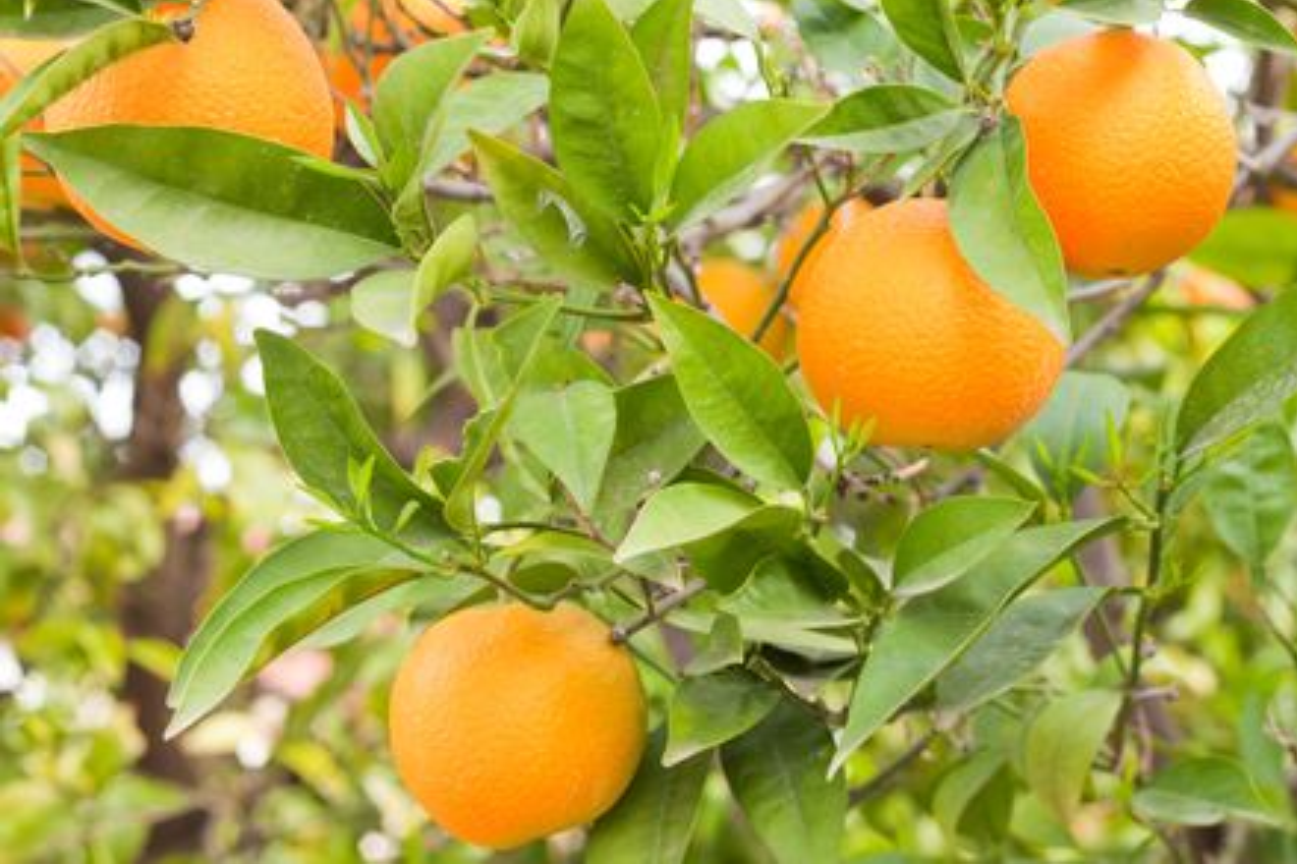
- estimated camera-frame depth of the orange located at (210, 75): 775mm
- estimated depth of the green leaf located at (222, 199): 775mm
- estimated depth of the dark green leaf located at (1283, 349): 828mm
